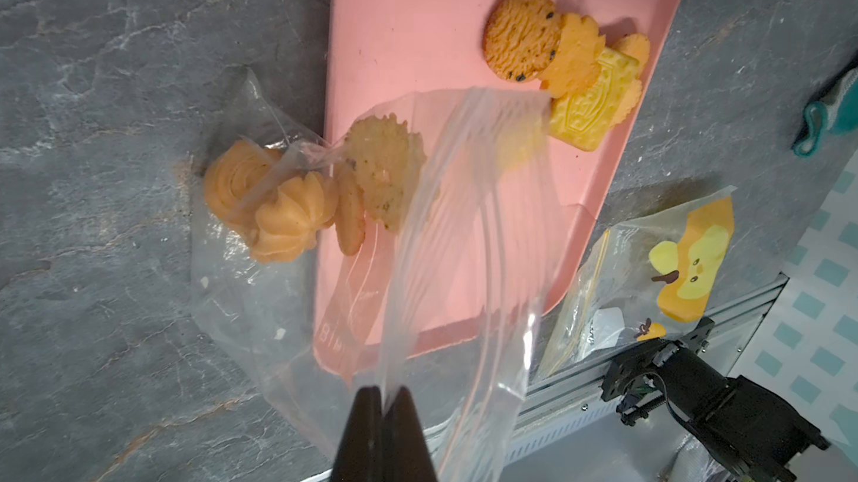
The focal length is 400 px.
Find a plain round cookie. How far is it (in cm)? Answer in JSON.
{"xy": [523, 26], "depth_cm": 20.1}
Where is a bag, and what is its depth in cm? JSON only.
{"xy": [323, 321], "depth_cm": 24.1}
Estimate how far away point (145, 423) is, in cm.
22.6
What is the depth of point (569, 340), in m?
0.361
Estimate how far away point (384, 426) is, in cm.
8.1
